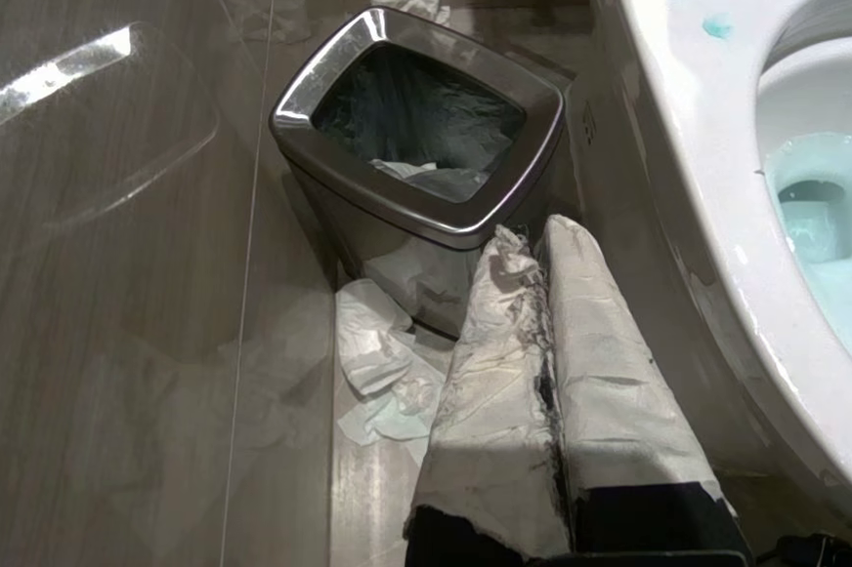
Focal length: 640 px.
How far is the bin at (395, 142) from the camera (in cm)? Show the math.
True size ≈ 25.8 cm
Edge pixels: (296, 76), (518, 224)
Size in the image = √((518 − 296)² + (224 − 76)²) = 267 px
Depth = focal length × true size ÷ size in the image = 640 × 25.8 ÷ 267 = 61.8 cm
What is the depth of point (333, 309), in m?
0.81
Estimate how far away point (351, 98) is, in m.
0.63
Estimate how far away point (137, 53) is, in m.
0.40
